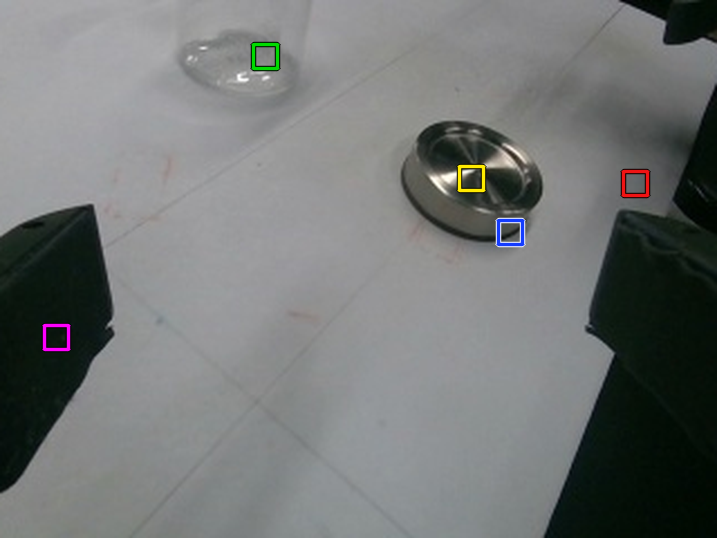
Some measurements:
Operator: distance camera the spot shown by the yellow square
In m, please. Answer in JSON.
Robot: {"estimate_m": 0.256}
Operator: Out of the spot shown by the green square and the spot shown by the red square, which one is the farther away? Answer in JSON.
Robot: {"estimate": "spot shown by the red square"}
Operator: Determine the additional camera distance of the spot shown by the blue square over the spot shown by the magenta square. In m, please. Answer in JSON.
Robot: {"estimate_m": 0.188}
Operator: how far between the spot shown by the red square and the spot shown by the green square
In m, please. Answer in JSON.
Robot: {"estimate_m": 0.246}
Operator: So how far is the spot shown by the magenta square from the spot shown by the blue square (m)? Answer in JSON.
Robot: {"estimate_m": 0.226}
